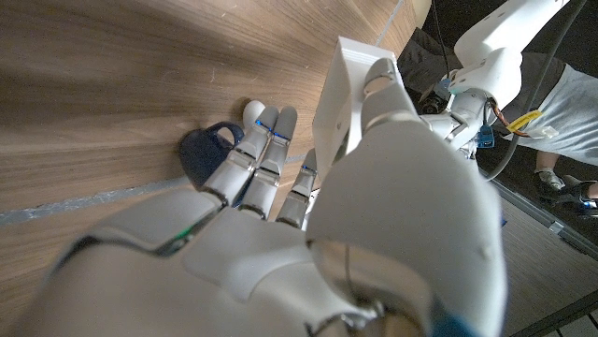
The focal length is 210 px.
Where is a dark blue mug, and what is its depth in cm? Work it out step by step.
Pixel: (207, 153)
Opposite edges: (184, 171), (226, 121)
Span in pixels = √((226 − 184)² + (171 − 121)²) = 65 px
Actual span ≈ 9.4 cm
Depth = focal length × actual span / span in pixels = 210 × 9.4 / 65 = 30.4 cm
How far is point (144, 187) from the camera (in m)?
0.314
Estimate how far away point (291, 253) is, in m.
0.064
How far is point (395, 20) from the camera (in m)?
0.584
